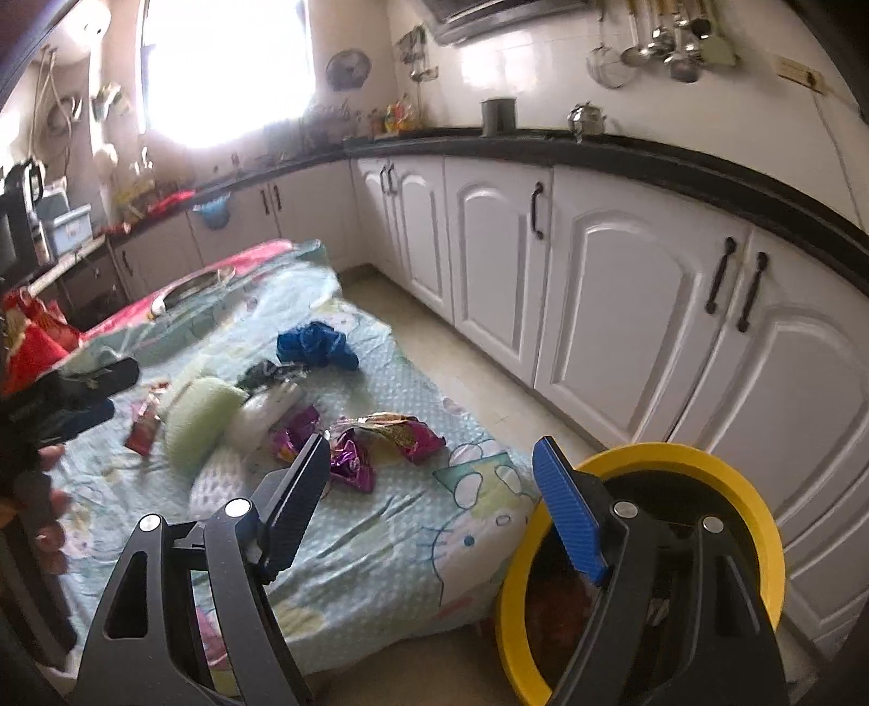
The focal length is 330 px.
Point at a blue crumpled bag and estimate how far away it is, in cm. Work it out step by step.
Location: (315, 342)
Opposite edges: (316, 367), (319, 321)
Size in pixels = √((319 - 316)² + (367 - 321)²) = 46 px
Real size ≈ 4.5 cm
Distance = focal length × real size / size in pixels = 330 × 4.5 / 46 = 32.3 cm
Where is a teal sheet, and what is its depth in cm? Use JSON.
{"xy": [381, 543], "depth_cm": 17.2}
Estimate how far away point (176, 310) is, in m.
0.43
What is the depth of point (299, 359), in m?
0.30
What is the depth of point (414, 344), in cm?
129.4
